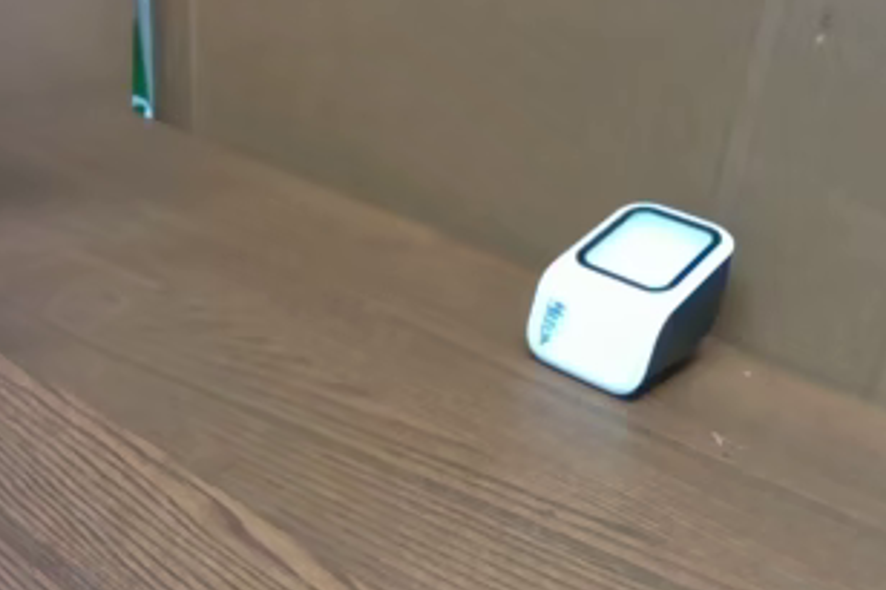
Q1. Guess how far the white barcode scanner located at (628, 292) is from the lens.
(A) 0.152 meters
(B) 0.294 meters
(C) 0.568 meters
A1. C

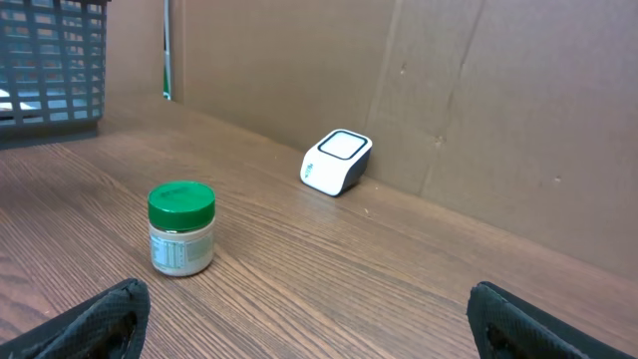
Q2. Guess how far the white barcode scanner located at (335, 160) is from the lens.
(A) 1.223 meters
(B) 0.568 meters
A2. B

